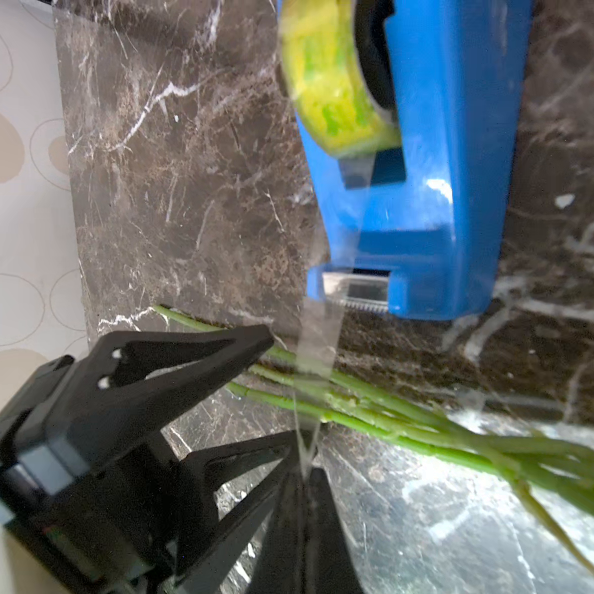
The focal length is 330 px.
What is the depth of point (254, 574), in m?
0.061
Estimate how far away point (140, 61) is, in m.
0.282
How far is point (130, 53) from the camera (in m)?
0.294
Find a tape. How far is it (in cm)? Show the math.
Location: (347, 117)
Edges: (285, 82), (388, 69)
Apparent span = √((388 − 285)² + (82 − 69)²) = 104 px
True span ≈ 2.5 cm
Distance = focal length × true span / apparent span = 330 × 2.5 / 104 = 7.9 cm
